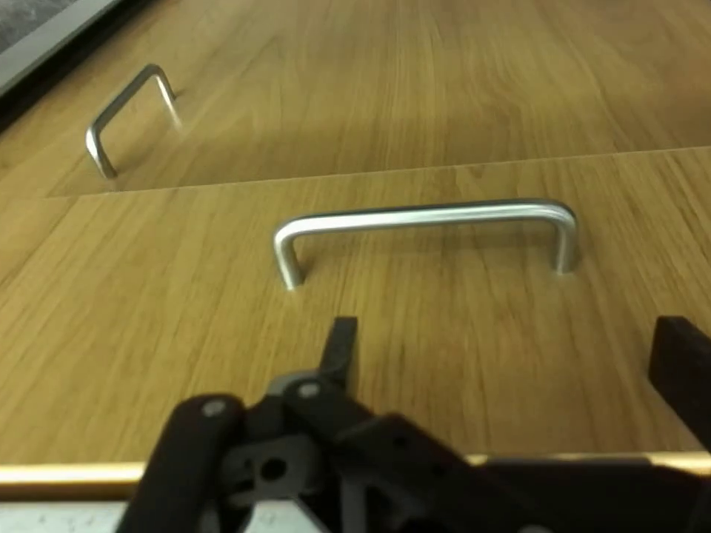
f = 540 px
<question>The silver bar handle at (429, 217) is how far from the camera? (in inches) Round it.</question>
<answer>I'd say 8in.</answer>
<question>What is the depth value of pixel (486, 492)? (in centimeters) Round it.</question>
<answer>It's 8cm away.</answer>
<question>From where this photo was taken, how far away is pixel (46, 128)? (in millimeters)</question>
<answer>419mm.</answer>
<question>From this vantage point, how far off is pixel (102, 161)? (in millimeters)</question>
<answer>I'd estimate 338mm.</answer>
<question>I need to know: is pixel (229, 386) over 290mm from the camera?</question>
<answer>No</answer>
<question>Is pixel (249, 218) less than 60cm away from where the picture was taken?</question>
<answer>Yes</answer>
